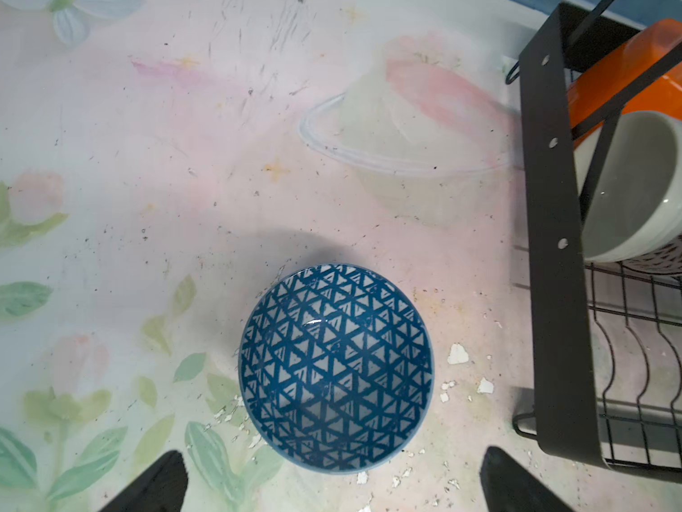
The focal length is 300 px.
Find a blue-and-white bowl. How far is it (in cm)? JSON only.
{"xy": [337, 362], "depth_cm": 22.8}
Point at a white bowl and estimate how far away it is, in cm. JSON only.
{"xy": [654, 186], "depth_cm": 21.6}
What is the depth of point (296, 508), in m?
0.222
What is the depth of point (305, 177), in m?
0.288
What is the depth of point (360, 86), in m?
0.326
